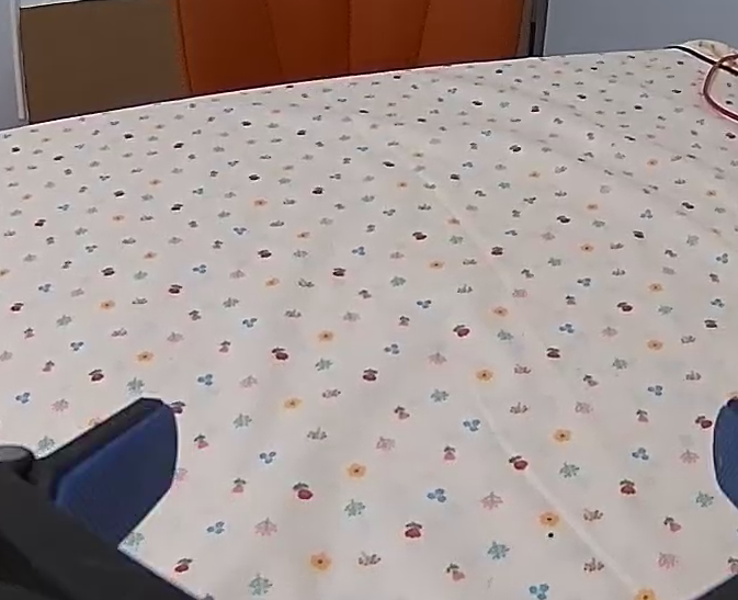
<question>In terms of depth, which comes first from the camera: the point at 405,415 or the point at 261,45?</question>
<answer>the point at 405,415</answer>
<question>In terms of depth, which comes first from the camera: the point at 561,457 or the point at 546,265?</question>
<answer>the point at 561,457</answer>
<question>In terms of depth, which comes first from the camera: the point at 508,136 or the point at 653,36?</question>
<answer>the point at 508,136</answer>
